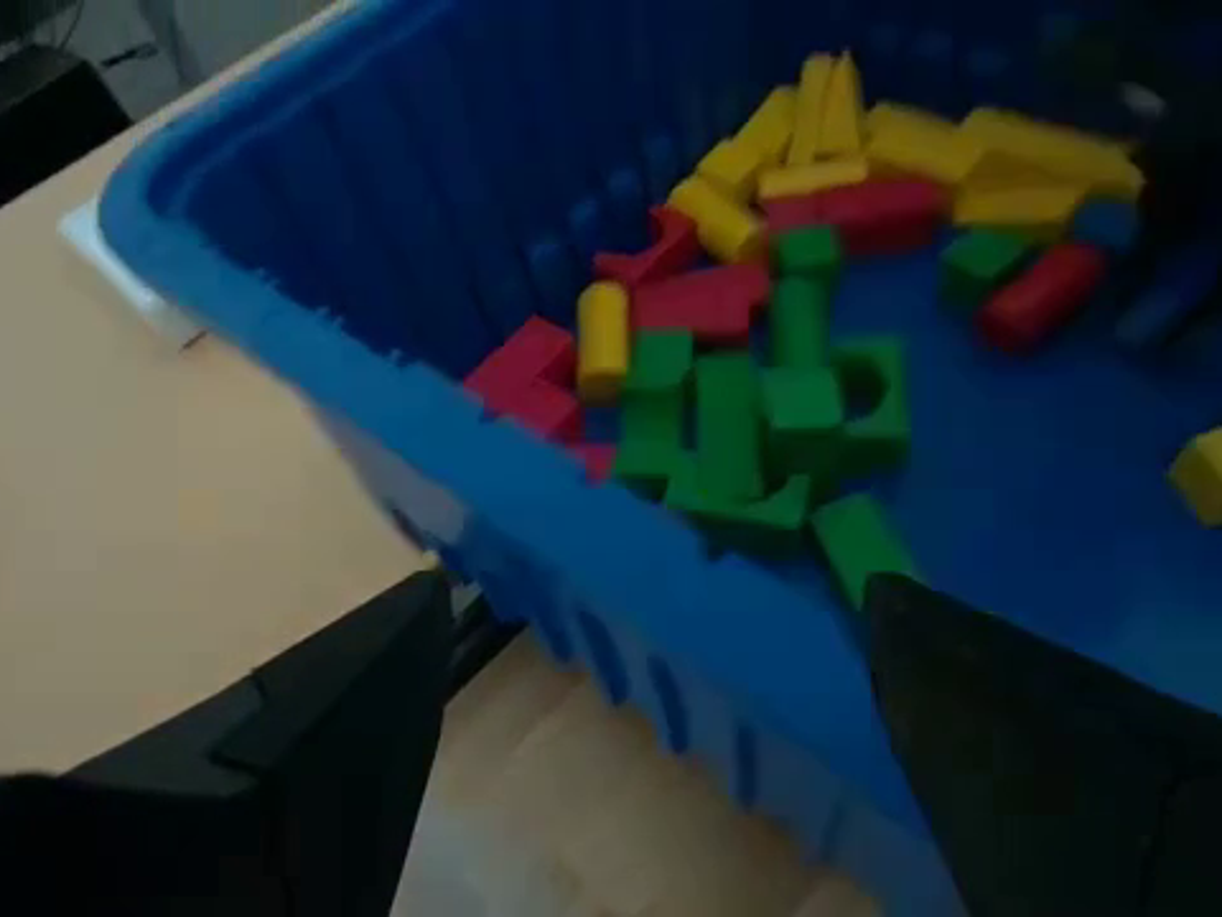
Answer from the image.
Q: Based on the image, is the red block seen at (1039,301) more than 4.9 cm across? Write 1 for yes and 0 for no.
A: 0
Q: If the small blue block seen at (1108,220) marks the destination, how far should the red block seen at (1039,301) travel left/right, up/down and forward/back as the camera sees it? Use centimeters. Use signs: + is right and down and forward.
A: 4.3, -4.5, 1.4
